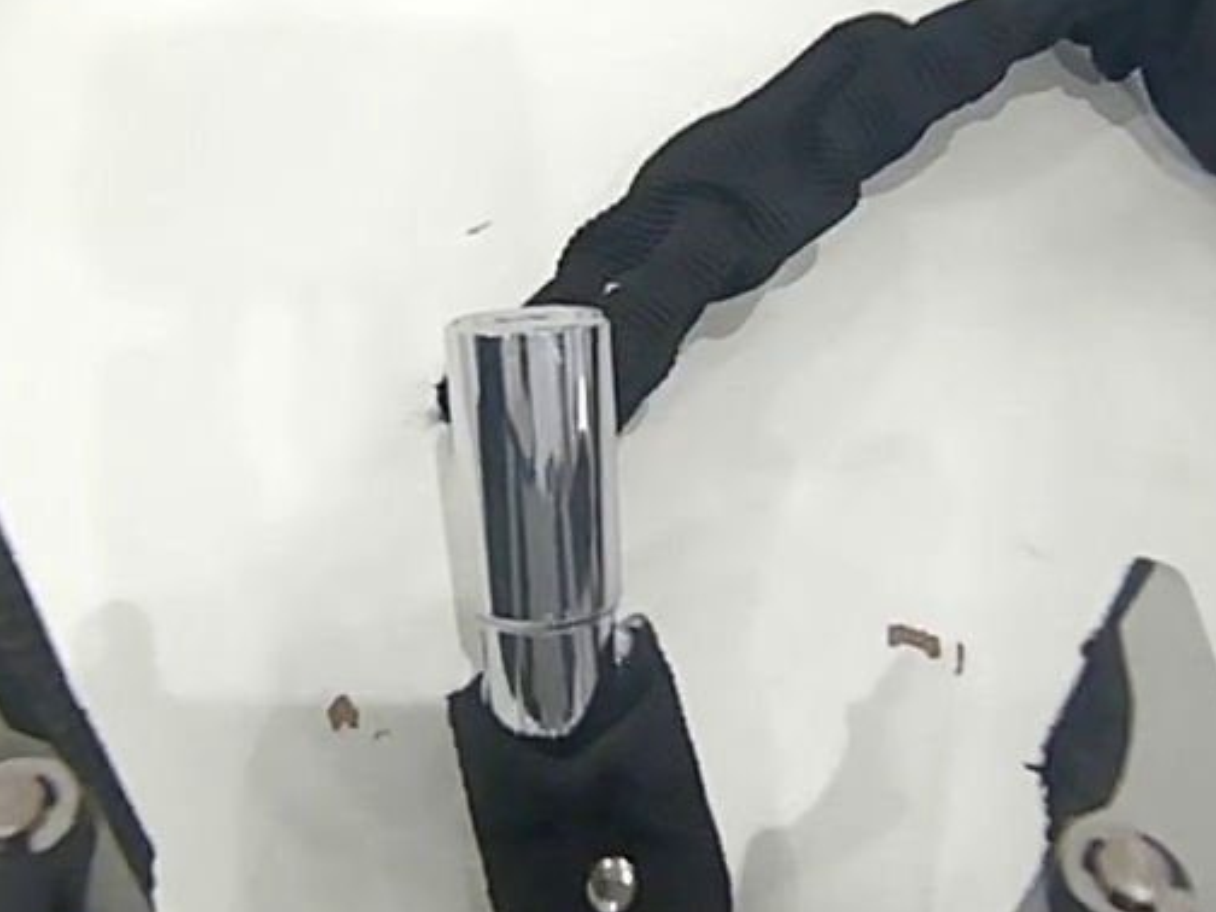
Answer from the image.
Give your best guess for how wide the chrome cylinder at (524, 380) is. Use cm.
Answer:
1.8
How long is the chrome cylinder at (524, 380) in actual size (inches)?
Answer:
1.9
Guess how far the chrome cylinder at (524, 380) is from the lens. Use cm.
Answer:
12.1
